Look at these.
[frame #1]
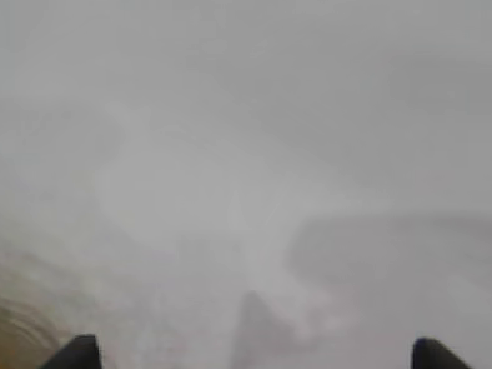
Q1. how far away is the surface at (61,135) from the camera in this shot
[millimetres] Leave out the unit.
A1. 276

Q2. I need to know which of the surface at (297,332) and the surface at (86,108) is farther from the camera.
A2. surface at (86,108)

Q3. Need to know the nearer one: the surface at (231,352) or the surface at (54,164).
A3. surface at (231,352)

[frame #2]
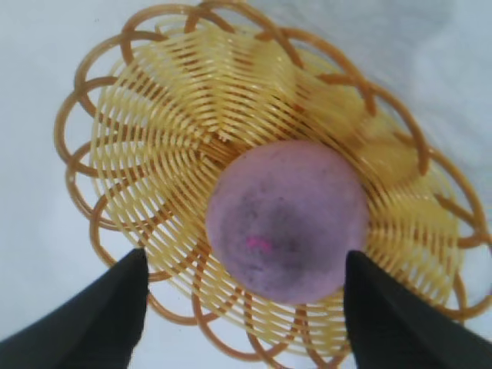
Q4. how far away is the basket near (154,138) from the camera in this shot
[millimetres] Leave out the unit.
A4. 172

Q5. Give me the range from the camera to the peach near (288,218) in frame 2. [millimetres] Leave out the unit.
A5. 126

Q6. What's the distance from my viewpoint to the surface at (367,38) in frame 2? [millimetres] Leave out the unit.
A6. 155

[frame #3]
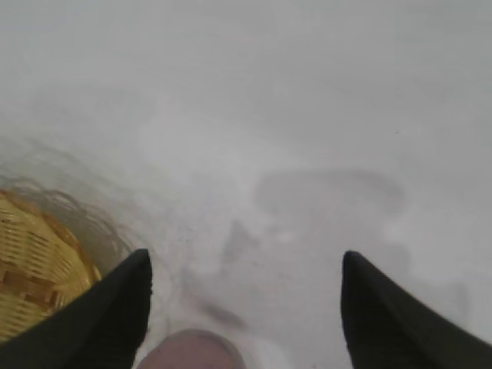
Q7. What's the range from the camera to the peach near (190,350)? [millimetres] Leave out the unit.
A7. 204

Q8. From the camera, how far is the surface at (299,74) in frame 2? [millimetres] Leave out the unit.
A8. 134

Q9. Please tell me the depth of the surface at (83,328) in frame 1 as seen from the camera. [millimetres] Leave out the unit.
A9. 252

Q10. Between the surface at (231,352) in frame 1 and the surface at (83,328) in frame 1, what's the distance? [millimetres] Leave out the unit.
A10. 62

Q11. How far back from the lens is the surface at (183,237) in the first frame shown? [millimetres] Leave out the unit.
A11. 251

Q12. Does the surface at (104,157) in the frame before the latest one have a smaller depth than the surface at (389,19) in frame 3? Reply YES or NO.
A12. YES

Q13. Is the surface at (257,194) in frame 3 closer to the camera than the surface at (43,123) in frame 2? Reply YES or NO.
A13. NO

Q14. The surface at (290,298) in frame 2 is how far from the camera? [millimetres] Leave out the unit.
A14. 134

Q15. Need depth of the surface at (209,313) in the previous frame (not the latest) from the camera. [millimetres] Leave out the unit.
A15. 169

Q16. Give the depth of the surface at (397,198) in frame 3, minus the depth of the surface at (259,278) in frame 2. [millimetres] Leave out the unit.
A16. 91

